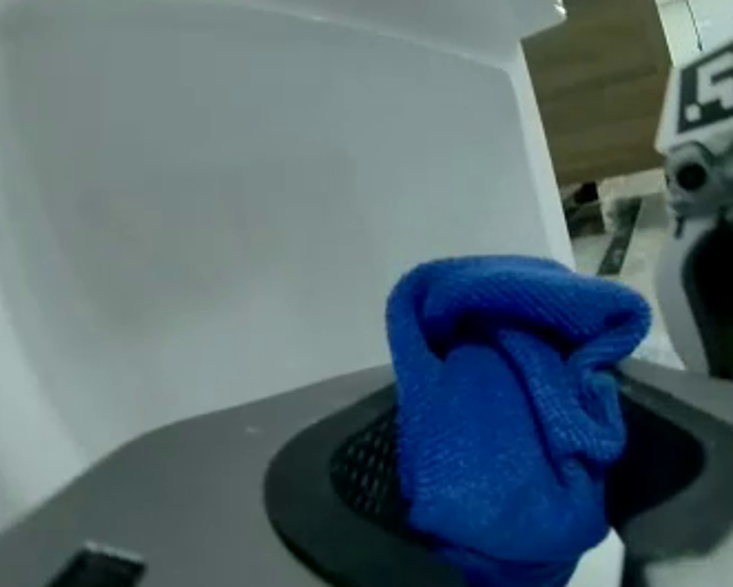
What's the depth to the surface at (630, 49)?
The surface at (630, 49) appears at a camera distance of 46.6 cm.
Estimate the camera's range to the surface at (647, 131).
The range from the camera to the surface at (647, 131) is 53.8 cm.
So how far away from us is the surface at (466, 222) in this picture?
From the look of it, the surface at (466, 222) is 15.8 cm from the camera.
